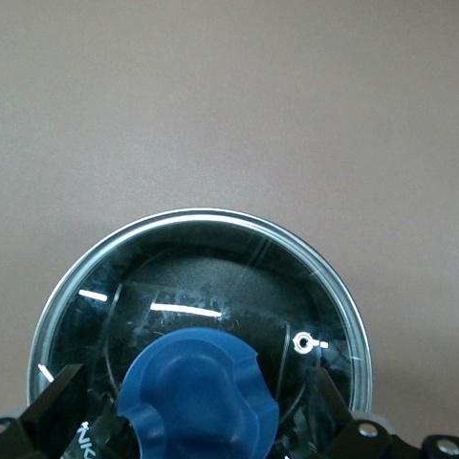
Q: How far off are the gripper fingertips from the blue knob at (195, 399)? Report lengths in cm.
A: 2.1cm.
